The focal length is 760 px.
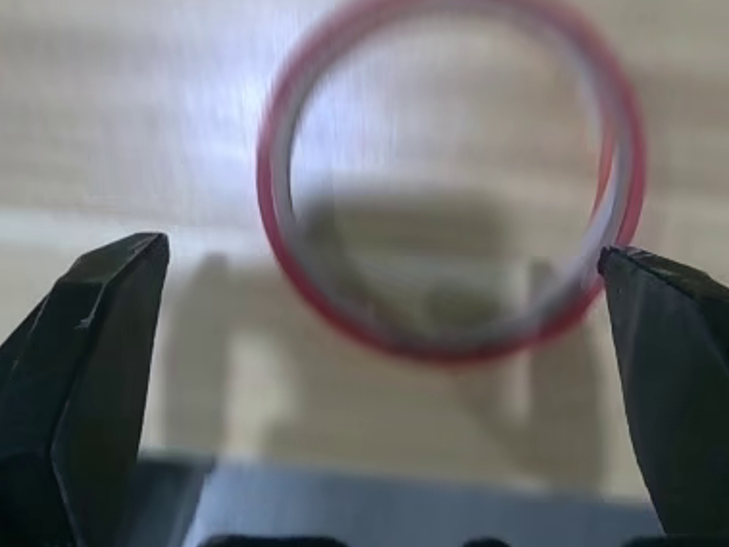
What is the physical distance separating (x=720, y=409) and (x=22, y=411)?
0.259ft

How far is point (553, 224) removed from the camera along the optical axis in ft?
0.67

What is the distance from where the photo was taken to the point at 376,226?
0.658 feet

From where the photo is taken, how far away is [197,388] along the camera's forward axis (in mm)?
198

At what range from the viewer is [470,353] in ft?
0.67

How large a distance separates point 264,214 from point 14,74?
0.07 m

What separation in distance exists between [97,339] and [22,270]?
118mm

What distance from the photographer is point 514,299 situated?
0.20 m

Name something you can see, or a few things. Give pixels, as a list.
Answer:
- thin red tape ring (456, 160)

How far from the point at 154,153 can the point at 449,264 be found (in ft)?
0.27

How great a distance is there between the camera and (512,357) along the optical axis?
204 millimetres

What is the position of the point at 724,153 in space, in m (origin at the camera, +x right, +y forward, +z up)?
(0.096, 0.207, 0.032)

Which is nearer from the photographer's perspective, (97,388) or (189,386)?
(97,388)

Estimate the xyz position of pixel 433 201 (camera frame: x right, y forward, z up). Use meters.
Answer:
(0.018, 0.201, 0.019)

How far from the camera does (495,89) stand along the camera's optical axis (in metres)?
0.20

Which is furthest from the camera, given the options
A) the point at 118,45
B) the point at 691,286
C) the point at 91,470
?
the point at 118,45

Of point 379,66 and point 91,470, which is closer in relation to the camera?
point 91,470

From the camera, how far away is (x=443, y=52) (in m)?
0.20
